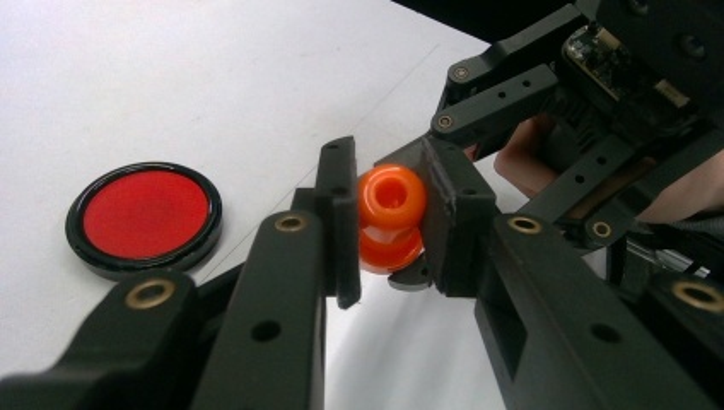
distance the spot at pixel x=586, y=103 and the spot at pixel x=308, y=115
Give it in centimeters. 19.4cm.
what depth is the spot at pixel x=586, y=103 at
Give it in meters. 0.132m.
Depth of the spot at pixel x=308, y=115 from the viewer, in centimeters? 28.0cm.
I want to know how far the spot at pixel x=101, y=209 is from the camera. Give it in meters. 0.179m.
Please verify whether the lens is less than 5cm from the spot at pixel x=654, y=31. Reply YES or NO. NO.
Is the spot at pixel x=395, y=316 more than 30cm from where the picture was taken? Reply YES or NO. NO.
